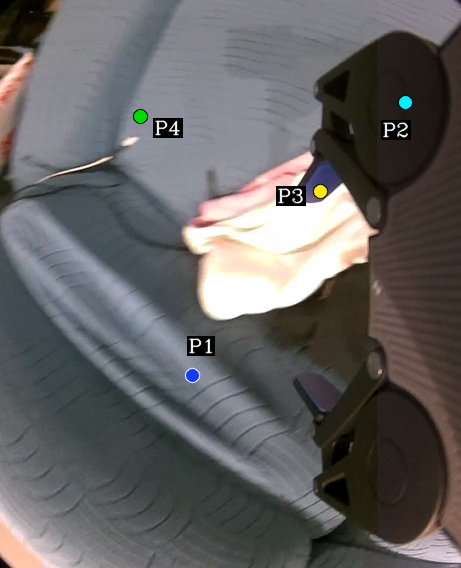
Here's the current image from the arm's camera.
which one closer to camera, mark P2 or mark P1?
Mark P2

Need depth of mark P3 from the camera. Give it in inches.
~4.8 inches

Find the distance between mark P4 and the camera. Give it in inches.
~16.2 inches

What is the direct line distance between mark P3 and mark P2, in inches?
~3.3 inches

